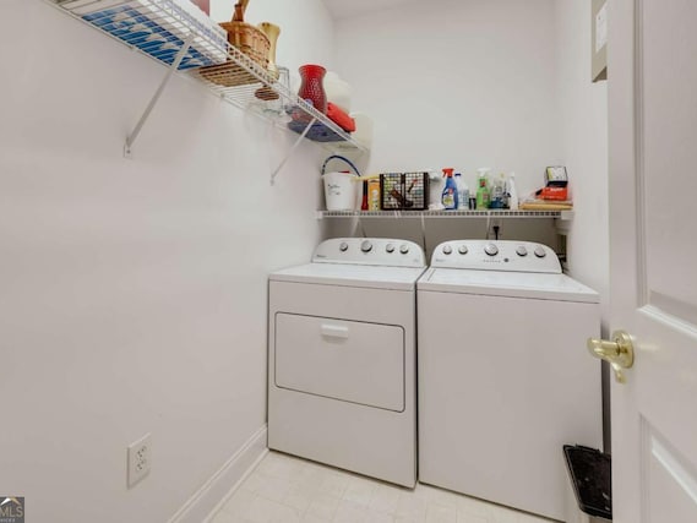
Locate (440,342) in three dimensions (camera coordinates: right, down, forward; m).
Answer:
(0.40, 0.35, 1.48)

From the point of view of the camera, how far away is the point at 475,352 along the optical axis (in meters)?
1.42

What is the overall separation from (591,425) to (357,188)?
1870 millimetres

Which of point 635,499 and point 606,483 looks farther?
point 606,483

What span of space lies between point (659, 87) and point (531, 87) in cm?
198

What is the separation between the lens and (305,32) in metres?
2.13

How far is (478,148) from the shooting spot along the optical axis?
7.64ft

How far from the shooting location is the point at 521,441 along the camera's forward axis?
54.2 inches

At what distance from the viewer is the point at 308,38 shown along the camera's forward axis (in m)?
2.17

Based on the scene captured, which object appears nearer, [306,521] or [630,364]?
[630,364]

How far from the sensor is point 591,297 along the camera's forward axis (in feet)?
4.25

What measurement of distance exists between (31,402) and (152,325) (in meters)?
0.35

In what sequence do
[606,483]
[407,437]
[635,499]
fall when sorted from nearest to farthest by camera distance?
[635,499], [606,483], [407,437]

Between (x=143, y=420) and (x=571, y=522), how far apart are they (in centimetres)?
154

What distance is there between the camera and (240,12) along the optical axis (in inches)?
44.8

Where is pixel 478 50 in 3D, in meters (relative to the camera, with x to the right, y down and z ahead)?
(0.87, -1.42, 2.30)

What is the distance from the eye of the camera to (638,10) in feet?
2.01

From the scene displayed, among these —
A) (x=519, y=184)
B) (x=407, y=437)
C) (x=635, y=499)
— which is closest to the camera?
(x=635, y=499)

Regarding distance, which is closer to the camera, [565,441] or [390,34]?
[565,441]

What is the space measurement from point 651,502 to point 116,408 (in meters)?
1.26

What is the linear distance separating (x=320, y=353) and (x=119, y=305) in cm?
90

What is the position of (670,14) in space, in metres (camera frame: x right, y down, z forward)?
(0.48, -0.37, 0.52)

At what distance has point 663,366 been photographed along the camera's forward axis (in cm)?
54
